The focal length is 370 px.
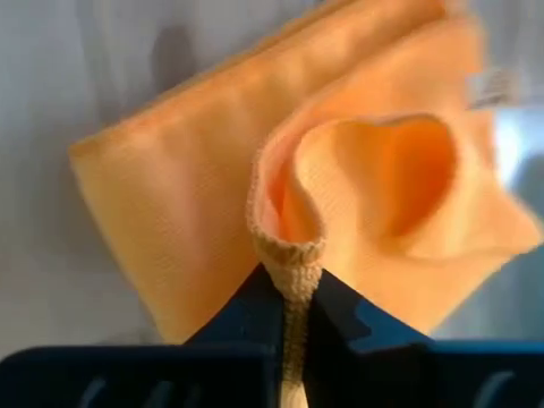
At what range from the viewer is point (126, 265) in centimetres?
12.8

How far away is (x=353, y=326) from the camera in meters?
0.064

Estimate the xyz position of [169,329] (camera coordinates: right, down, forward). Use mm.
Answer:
(-38, 46, 133)

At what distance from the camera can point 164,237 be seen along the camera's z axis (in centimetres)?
12.9

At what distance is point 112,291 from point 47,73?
0.080 metres

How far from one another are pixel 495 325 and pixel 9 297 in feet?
0.855

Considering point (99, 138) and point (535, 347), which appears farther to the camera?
point (99, 138)

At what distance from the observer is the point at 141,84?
0.433 ft

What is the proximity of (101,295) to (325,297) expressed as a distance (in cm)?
9.5

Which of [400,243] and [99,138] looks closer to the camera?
[99,138]

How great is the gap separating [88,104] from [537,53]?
24.8 cm

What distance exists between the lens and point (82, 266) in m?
0.129

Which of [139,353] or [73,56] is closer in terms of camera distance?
[139,353]

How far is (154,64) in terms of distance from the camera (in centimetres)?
13.3

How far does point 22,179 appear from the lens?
119 millimetres

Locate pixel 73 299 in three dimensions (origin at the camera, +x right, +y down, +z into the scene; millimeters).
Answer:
(-72, 35, 129)

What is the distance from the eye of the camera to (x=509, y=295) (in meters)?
0.238

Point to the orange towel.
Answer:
(339, 194)
